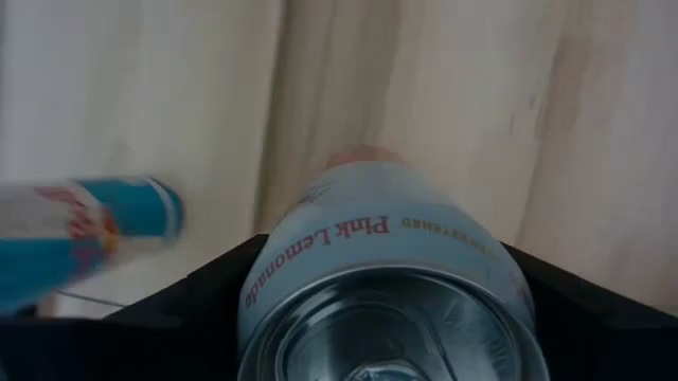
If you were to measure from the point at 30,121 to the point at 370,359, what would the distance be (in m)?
0.291

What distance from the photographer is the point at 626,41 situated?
232mm

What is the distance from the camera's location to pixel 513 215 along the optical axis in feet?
0.820

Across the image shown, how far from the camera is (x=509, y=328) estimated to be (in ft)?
0.208

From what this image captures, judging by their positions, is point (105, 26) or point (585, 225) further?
point (585, 225)

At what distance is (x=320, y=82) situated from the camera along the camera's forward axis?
0.256m

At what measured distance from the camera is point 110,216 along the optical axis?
165mm

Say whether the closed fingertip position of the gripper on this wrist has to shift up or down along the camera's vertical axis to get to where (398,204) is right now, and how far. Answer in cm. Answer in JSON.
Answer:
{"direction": "up", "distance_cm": 1.7}

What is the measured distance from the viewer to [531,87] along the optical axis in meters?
0.241

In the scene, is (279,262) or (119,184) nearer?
(279,262)

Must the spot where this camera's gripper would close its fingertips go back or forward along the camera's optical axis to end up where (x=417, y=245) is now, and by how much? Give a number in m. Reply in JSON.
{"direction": "back", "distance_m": 0.049}

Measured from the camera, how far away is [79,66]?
0.743 ft

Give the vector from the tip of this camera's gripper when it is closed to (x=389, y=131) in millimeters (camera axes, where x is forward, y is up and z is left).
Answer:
(145, 65, -25)

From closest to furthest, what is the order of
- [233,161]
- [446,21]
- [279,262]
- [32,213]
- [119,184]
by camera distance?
[279,262] → [32,213] → [119,184] → [233,161] → [446,21]

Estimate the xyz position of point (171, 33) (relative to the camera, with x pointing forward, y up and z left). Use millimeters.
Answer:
(219, 104, 110)

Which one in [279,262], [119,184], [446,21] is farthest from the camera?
[446,21]

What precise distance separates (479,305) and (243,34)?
214 millimetres

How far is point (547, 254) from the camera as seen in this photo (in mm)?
250

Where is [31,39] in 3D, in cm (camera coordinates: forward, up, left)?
(22.8, 10.4, 20.8)

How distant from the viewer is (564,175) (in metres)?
0.244

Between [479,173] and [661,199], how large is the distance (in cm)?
12.6

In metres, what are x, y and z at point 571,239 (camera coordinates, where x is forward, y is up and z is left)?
(0.247, -0.033, -0.167)

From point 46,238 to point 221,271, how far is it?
0.348ft

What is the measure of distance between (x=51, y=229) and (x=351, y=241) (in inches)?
5.57

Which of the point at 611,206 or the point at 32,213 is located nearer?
the point at 32,213

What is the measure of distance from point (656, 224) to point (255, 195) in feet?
0.918

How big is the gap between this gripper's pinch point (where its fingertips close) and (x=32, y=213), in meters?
0.134
